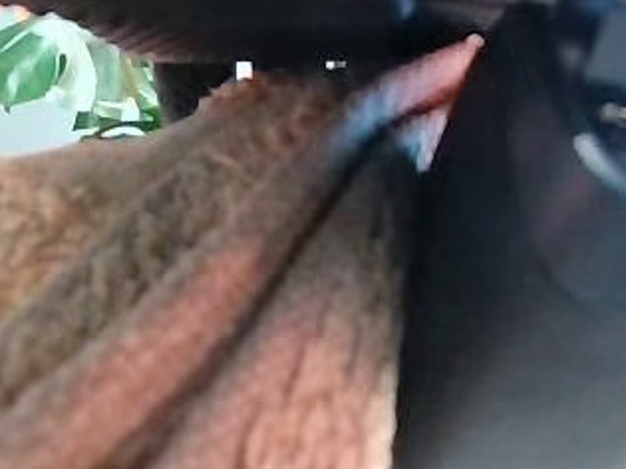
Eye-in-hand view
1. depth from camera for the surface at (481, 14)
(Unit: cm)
5.9
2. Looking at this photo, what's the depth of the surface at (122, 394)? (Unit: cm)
5.1
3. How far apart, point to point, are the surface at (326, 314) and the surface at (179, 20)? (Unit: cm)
3.5
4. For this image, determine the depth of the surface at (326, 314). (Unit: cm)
5.8
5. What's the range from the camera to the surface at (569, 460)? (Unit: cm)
6.2
